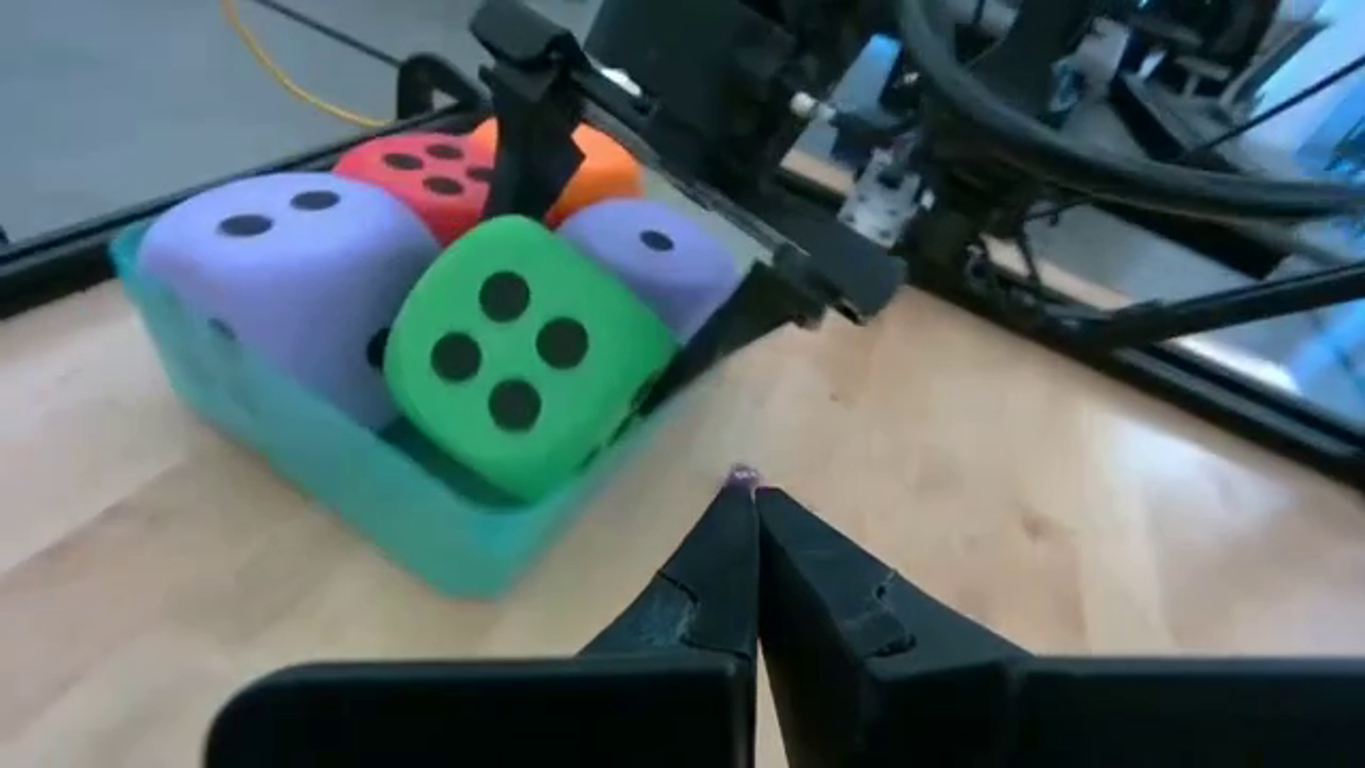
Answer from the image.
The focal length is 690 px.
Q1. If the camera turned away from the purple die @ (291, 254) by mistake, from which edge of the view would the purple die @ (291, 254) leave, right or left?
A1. left

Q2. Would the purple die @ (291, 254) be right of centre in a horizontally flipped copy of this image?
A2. yes

